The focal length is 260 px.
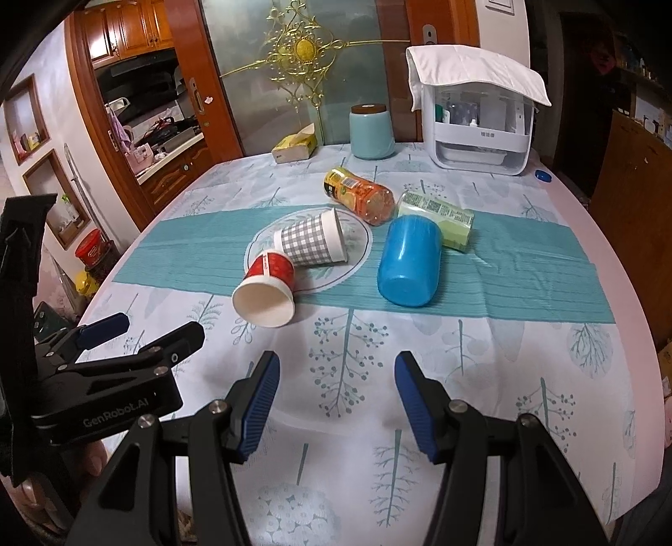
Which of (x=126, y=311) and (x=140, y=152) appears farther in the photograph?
(x=140, y=152)

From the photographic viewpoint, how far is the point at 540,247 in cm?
31.8

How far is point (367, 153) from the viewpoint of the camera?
1.871 ft

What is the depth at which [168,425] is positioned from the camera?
69 millimetres

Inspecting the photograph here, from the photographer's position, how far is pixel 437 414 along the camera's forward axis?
7.5cm

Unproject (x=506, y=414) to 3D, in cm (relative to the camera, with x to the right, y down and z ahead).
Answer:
(16.6, 12.2, 18.9)

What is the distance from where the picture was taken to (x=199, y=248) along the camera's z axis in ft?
1.459

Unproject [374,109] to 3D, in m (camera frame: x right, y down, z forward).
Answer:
(0.090, -0.426, 0.496)

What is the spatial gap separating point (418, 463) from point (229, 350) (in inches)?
9.55

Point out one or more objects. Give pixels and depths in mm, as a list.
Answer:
- green packet (441, 218): 309 mm
- grey checked paper cup (313, 241): 313 mm
- orange juice bottle (361, 199): 366 mm
- blue plastic cup (410, 260): 265 mm

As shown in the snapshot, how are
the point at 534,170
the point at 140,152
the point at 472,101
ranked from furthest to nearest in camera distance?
the point at 140,152
the point at 534,170
the point at 472,101

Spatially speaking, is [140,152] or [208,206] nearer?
[208,206]

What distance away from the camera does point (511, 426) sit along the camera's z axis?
6.7cm

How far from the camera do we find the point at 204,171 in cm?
159.3

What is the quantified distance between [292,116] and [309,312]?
711 millimetres

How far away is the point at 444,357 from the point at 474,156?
1.591ft

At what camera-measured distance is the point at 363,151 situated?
572 mm

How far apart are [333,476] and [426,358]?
14.9 centimetres
